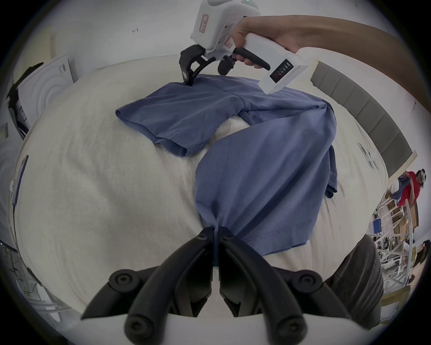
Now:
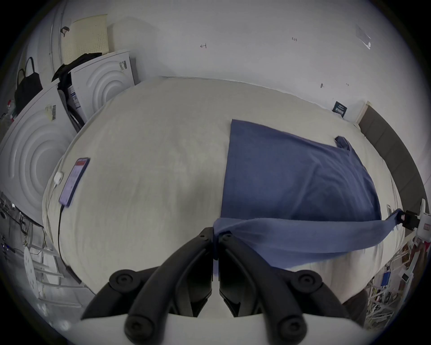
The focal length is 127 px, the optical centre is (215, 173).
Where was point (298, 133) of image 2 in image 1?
hidden
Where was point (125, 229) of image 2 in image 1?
[37, 196]
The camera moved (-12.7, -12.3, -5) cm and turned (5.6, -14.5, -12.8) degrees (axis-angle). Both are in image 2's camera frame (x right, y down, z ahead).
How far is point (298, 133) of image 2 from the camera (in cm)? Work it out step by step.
In image 1: hidden, so can't triangulate
Depth by eye ≈ 37.8 cm
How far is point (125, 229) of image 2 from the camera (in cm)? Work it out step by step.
In image 1: (37, 196)
Lens distortion: too large to triangulate
Depth by eye ≈ 18.2 cm
